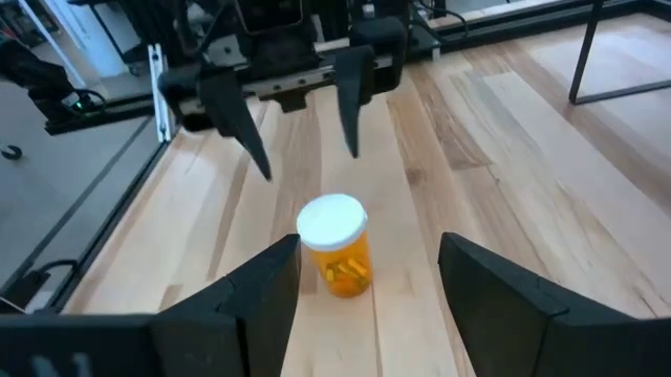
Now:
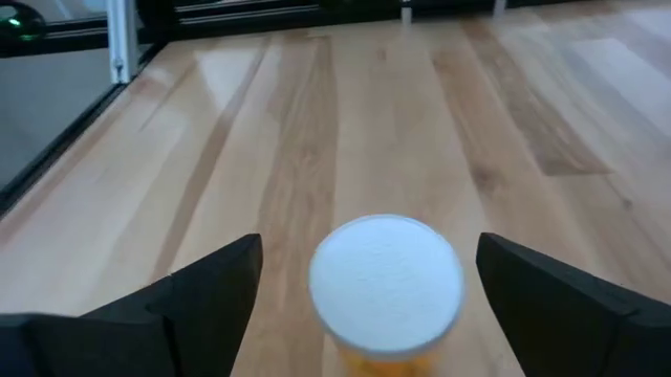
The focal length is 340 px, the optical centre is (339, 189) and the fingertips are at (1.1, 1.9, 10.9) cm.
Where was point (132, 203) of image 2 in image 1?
[190, 224]
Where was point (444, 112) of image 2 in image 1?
[392, 137]
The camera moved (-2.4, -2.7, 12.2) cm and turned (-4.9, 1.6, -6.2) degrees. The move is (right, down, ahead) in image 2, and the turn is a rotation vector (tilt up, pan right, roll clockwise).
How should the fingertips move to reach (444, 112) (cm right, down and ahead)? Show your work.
Same point in image 1: (392, 137)
Lens distortion: small
With the camera's turn undone = (392, 137) rotated by (4.9, -1.6, 6.2) degrees = (390, 113)
Disparity in x = 390 - 444 = -54 px
Pixels from centre = 390 - 339 = 51 px
Depth = (focal length × move right - pixels from centre × move ahead) / disparity = (340 × (-2.4) - 51 × 12.2) / (-54) = (-816 - 622.2) / (-54) = -1438.2 / (-54) = 26.6 cm
Right of the camera = (x - centre x) × depth / focal length = (444 - 339) × 26.6 / 340 = 8.2 cm
Down from the camera = (y - centre y) × depth / focal length = (112 - 189) × 26.6 / 340 = -6.0 cm
From the fingertips = (right, down, depth) - fingertips = (8.2, -6.0, 26.6) - (1.1, 1.9, 10.9) = (7.1, -7.9, 15.7) cm
If I closed now, would that point be between the fingertips? no
